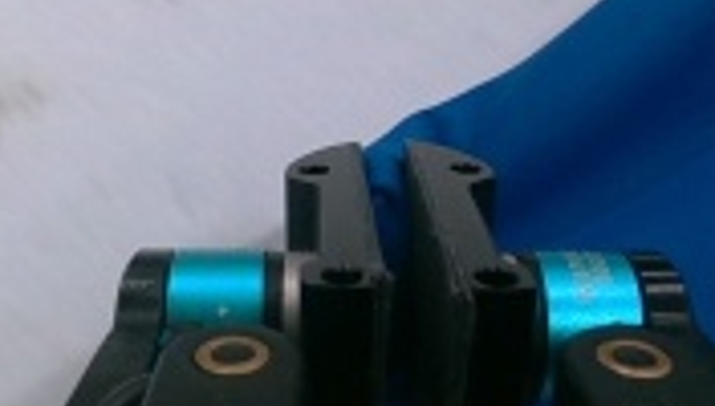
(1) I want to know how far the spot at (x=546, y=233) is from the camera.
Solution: 14.1 cm
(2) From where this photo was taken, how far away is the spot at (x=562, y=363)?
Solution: 7.4 cm
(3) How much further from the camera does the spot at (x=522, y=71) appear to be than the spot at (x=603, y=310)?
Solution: 6.6 cm
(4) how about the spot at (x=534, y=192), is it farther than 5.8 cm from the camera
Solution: yes
